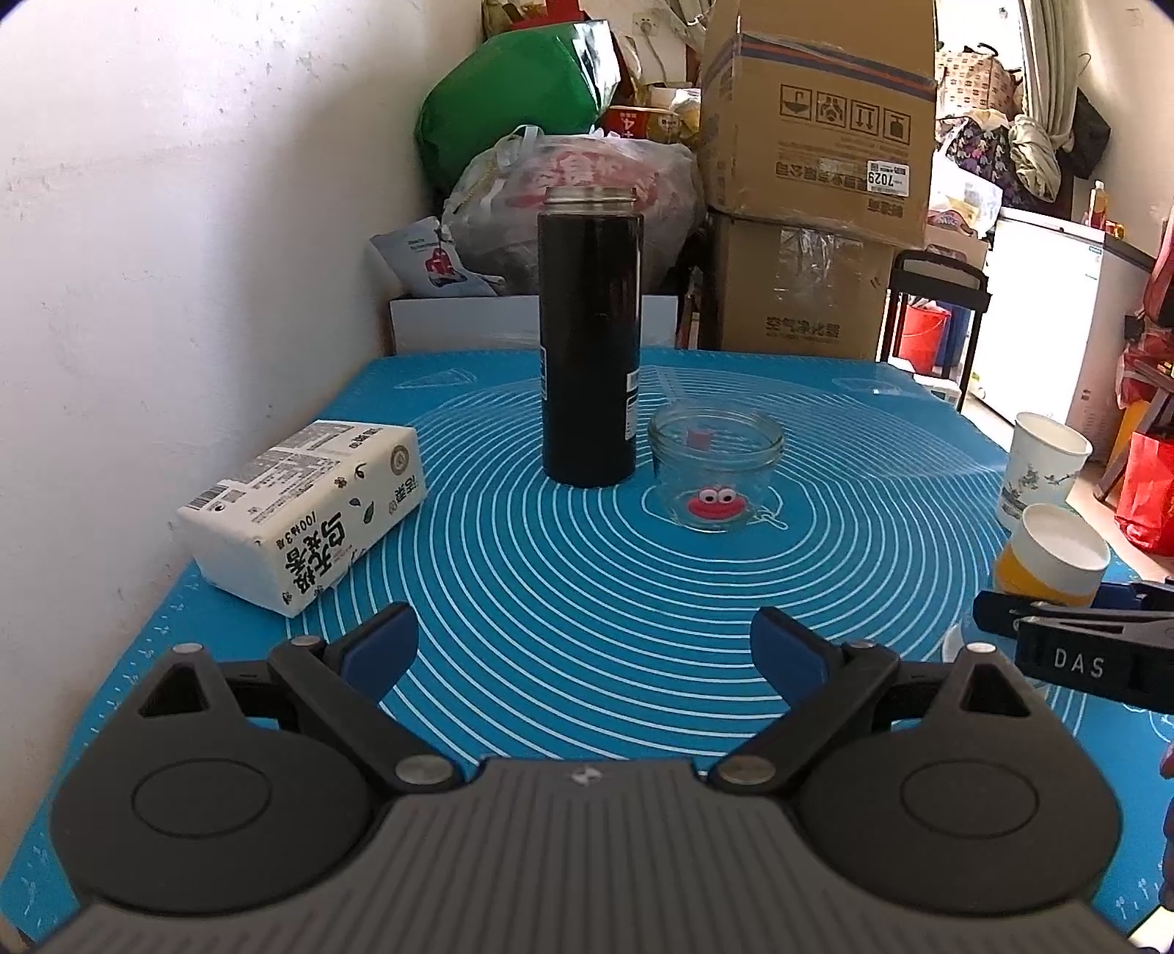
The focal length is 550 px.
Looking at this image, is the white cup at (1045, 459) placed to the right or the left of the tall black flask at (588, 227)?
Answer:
right
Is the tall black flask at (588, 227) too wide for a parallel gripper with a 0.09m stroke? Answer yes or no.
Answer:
no
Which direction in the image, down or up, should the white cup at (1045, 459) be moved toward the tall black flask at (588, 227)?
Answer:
up
